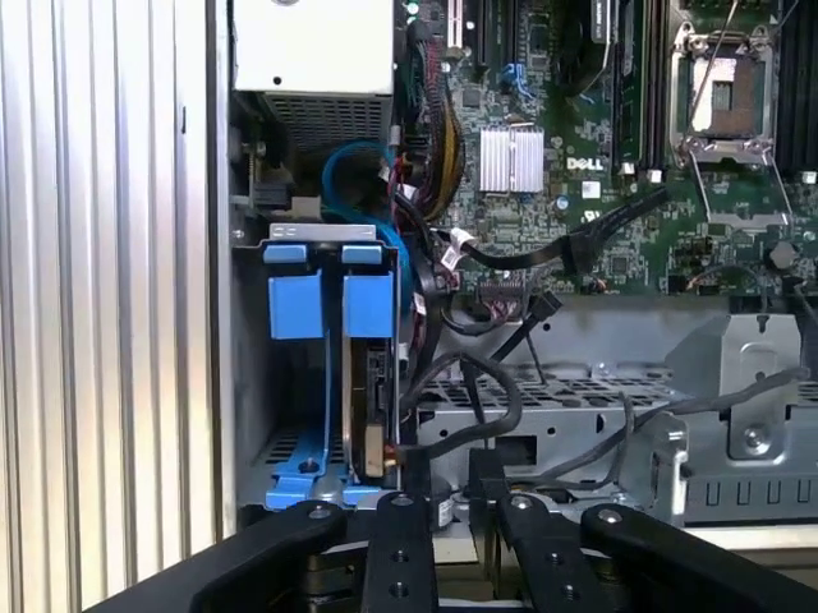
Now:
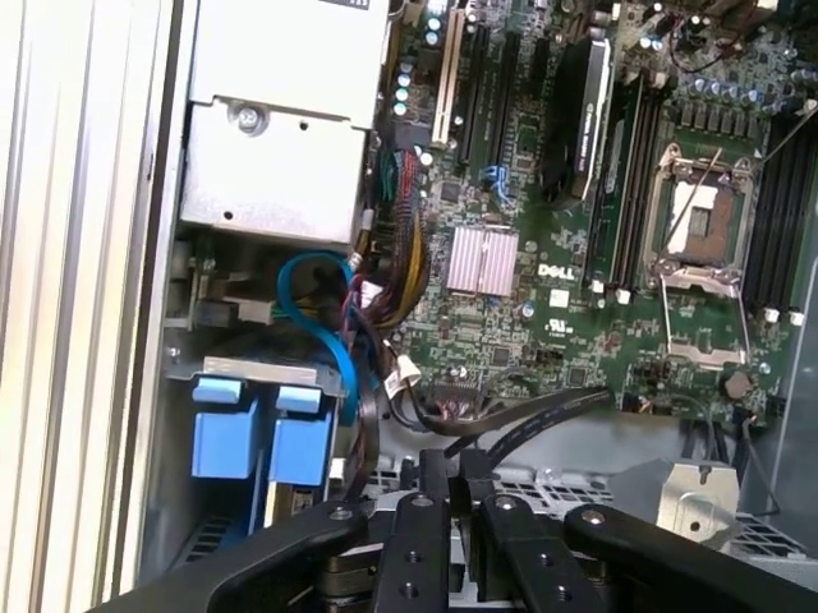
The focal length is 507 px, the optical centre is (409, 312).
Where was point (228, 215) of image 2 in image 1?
[277, 80]
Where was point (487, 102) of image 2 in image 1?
[496, 6]
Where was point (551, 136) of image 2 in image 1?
[562, 25]
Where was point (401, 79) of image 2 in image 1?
out of view
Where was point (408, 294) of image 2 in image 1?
[447, 177]
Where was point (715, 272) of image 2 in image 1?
[744, 144]
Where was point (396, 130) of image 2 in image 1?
[416, 26]
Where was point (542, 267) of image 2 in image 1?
[570, 161]
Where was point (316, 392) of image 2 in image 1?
[377, 247]
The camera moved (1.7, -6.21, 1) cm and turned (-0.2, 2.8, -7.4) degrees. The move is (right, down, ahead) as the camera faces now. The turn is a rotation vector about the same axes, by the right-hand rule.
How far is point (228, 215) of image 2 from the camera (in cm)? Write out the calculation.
Same point in image 1: (277, 80)
Lens distortion: small
With the camera's turn undone = (277, 80) rotated by (0.2, -2.8, 7.4) degrees = (282, 58)
Disparity in y = 58 - 215 = -157 px
Pixels from centre = 58 - 312 = -254 px
Depth = (focal length · move down - pixels from centre · move ahead) / disparity = (507 · (-6.21) - (-254) · 1) / (-157) = (-3148.47 - (-254)) / (-157) = -2894.47 / (-157) = 18.4 cm
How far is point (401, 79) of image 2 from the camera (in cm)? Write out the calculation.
Same point in image 1: out of view, so can't triangulate
Depth by eye ≈ 31.6 cm
